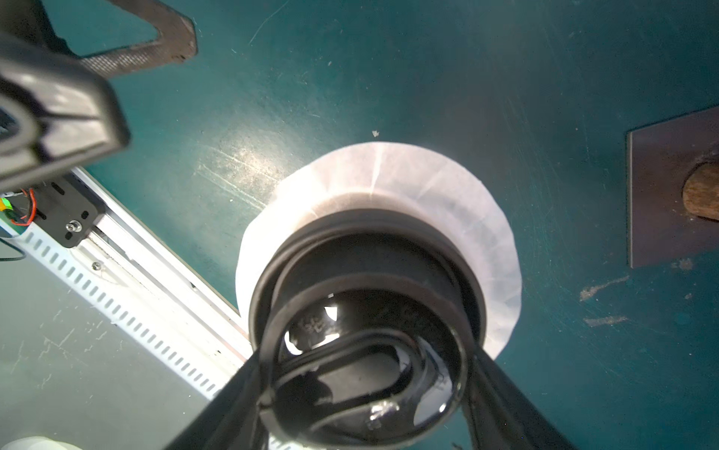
- Can you tell how far the point at <431, 58> is from the camera? Answer in cm. Round it. Digits only.
= 24
- I want to know how far the point at <230, 29> is from the camera. Answer in cm. Round it. Digits only.
= 24
- Work out how far the point at <346, 48> is from the camera's viewpoint. Answer in cm. Round it. Digits only.
= 24
- What's the distance to the point at <284, 130> from the camera position? Answer in cm. Round it. Digits only.
= 26
- Depth order question: does the point at <640, 274> come after the point at <362, 79> going away from the camera? Answer yes or no.
= Yes.
- How far away from the viewer does the point at <182, 337> sit? Answer in cm. Round it. Digits only.
= 32
- What's the distance between the point at <284, 130> and the point at <182, 337>? Answer in cm. Round it. Digits only.
= 28
